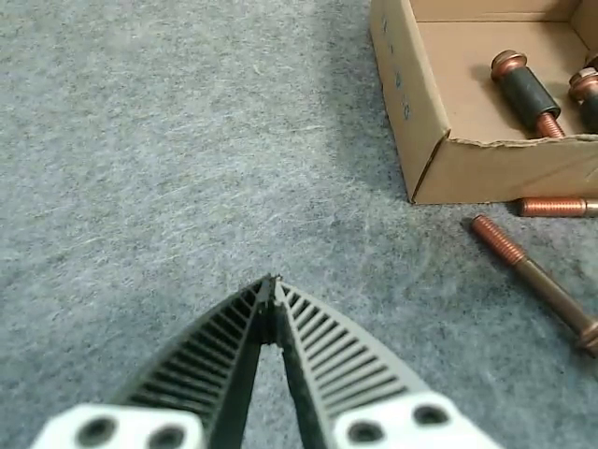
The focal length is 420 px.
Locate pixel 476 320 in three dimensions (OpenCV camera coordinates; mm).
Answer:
(76, 41, 183)

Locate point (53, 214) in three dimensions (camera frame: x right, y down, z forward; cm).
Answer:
(-12.2, -0.5, 20.9)

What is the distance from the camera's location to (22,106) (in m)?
0.249

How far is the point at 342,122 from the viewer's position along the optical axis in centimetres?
24.4

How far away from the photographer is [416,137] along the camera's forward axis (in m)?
0.200

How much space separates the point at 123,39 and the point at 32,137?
93mm

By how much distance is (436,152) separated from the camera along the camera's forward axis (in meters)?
0.178

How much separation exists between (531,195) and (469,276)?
0.182 ft

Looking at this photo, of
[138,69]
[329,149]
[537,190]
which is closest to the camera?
[537,190]

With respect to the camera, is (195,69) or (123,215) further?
(195,69)

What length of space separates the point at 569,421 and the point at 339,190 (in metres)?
0.137

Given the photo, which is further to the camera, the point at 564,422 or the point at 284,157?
the point at 284,157

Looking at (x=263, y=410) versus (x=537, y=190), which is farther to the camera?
(x=537, y=190)

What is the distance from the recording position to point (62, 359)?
0.173 metres

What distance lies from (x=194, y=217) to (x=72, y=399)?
92 millimetres

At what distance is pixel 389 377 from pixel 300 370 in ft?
0.065

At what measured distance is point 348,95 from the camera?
0.255 metres

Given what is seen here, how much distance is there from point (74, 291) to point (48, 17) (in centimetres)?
21.8

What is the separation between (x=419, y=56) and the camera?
19.4 centimetres

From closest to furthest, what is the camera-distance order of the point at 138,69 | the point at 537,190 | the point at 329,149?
1. the point at 537,190
2. the point at 329,149
3. the point at 138,69

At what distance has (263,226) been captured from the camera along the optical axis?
0.206m

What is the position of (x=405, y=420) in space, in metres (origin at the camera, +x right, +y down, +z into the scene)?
(0.019, 0.035, 0.075)

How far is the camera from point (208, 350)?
0.094m
